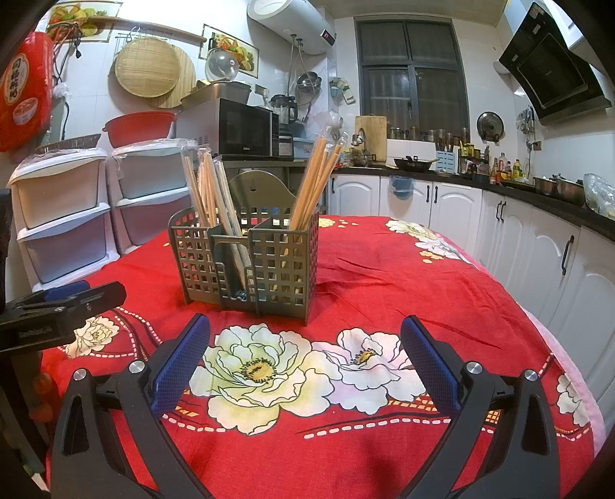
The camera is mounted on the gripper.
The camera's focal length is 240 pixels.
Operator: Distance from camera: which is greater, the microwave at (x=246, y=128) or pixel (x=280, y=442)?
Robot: microwave at (x=246, y=128)
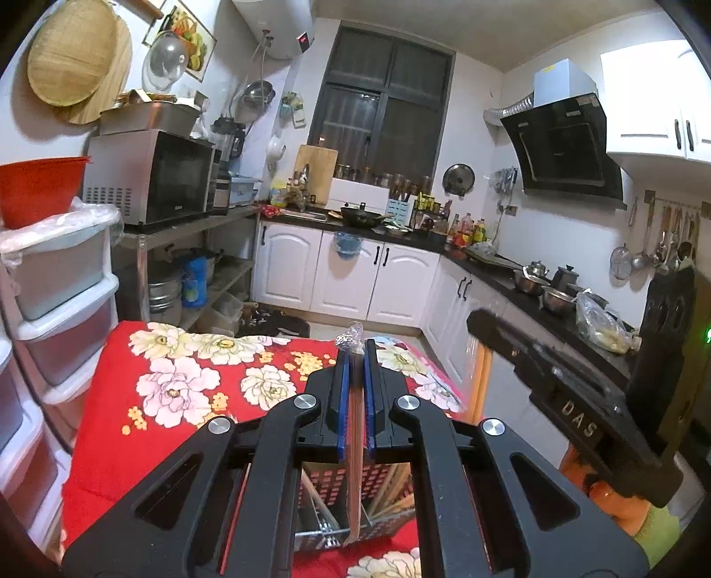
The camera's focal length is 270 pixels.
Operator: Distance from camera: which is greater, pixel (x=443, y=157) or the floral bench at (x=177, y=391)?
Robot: pixel (x=443, y=157)
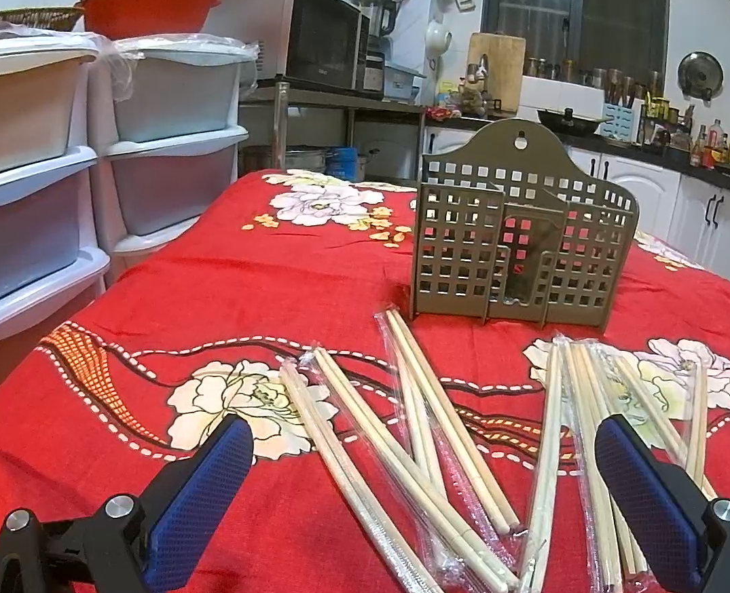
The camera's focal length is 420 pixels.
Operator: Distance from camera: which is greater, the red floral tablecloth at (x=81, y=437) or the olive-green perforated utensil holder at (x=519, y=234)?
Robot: olive-green perforated utensil holder
